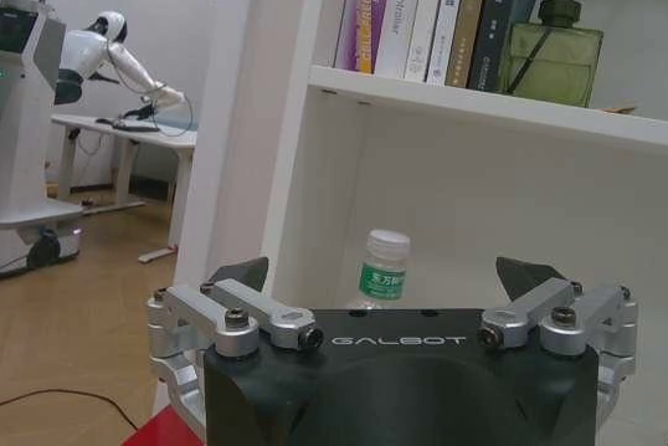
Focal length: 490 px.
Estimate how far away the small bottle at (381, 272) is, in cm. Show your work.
Real size ~ 4.1 cm
Edge pixels: (362, 266), (404, 280)
Apparent size = sqrt((404 - 362)**2 + (280 - 266)**2) = 44 px
Distance from the camera = focal length * real size / apparent size = 490 * 4.1 / 44 = 45.7 cm
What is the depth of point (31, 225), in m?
2.369
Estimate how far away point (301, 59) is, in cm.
44.1
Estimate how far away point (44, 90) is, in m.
2.343
